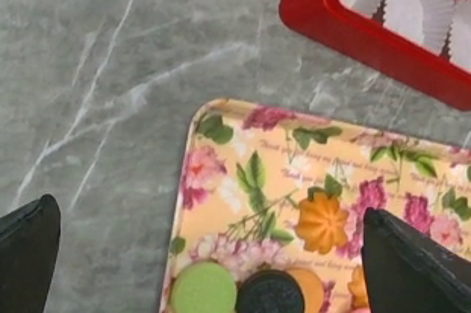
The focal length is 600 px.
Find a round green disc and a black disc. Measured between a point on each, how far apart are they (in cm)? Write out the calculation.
Round green disc: pixel (206, 291), depth ≈ 37.9 cm
Black disc: pixel (270, 306), depth ≈ 38.6 cm
Gap in the image plane ≈ 4.3 cm
Depth gap = 38.6 - 37.9 = 0.7 cm
Straight-line distance = √(gap in the image plane² + depth gap²) = √(4.3² + 0.7²) = 4.4 cm
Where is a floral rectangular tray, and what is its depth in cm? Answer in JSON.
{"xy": [256, 159], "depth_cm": 40.2}
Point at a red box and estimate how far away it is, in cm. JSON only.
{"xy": [311, 8], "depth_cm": 37.6}
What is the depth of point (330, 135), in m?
0.426
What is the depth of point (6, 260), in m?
0.116
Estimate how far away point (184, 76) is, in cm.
38.2
